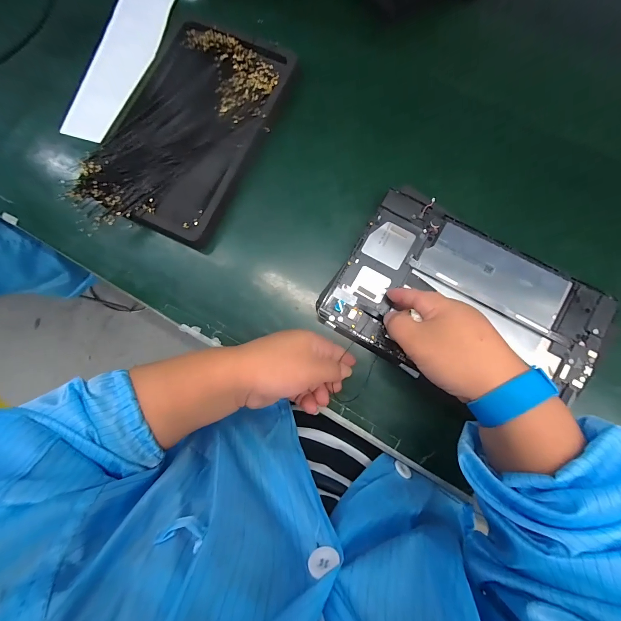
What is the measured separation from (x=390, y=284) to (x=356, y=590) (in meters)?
0.231

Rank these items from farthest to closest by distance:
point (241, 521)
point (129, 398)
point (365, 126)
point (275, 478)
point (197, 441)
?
point (365, 126) > point (197, 441) > point (275, 478) > point (129, 398) > point (241, 521)

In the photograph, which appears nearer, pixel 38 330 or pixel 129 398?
pixel 129 398

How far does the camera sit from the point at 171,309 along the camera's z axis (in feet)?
1.069

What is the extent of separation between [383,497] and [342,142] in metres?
0.360

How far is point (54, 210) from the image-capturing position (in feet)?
1.155

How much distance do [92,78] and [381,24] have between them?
35.0 centimetres

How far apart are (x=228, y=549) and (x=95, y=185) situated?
35.1 centimetres

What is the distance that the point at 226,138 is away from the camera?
336 mm

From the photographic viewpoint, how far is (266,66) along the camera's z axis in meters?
0.348

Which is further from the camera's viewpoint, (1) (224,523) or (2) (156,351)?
(2) (156,351)

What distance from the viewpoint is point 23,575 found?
0.131m

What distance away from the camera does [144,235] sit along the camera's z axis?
322mm

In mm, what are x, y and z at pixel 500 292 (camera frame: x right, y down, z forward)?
(182, -17, 291)

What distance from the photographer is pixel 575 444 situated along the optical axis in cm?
17.5

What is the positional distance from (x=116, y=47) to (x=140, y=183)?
0.205 m

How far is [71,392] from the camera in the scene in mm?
215

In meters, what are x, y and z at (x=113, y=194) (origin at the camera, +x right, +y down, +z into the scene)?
(-0.206, -0.121, 0.318)

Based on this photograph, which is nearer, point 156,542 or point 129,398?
point 156,542

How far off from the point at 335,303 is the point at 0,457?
0.249m

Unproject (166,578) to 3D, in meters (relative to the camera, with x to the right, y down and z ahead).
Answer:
(-0.072, 0.135, 0.152)

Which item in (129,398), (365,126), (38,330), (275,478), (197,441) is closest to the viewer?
(129,398)

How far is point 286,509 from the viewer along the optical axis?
23.0cm
